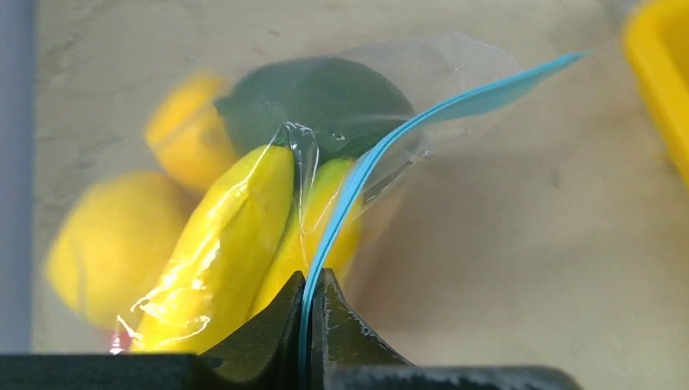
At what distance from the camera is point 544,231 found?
0.248 m

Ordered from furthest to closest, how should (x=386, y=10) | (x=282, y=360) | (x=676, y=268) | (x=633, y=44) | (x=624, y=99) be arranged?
(x=386, y=10)
(x=624, y=99)
(x=676, y=268)
(x=633, y=44)
(x=282, y=360)

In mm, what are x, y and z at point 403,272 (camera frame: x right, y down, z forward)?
(38, 50, 276)

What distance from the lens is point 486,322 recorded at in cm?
25.3

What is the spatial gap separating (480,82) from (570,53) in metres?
0.052

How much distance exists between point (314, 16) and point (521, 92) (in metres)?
0.164

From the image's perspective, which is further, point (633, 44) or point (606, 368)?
point (606, 368)

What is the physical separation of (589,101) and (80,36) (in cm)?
46.6

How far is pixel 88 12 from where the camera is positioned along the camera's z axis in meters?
0.438

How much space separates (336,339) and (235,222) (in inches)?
4.05

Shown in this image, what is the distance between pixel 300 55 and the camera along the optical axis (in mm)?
329

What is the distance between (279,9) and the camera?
0.343 meters

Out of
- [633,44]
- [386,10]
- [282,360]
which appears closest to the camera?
[282,360]

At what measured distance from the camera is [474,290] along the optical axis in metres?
0.258

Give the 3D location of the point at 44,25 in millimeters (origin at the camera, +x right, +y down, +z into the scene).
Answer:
(-330, -186, 467)

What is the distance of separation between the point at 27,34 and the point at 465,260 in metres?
0.541

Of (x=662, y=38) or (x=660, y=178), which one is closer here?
(x=662, y=38)

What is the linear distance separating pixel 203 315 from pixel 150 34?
0.324 m

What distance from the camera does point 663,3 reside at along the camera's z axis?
186 mm

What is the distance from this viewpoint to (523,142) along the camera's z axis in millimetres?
259

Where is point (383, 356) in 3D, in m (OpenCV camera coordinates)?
(0.007, 0.029, 0.077)

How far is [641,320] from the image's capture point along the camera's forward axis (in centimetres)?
22.4
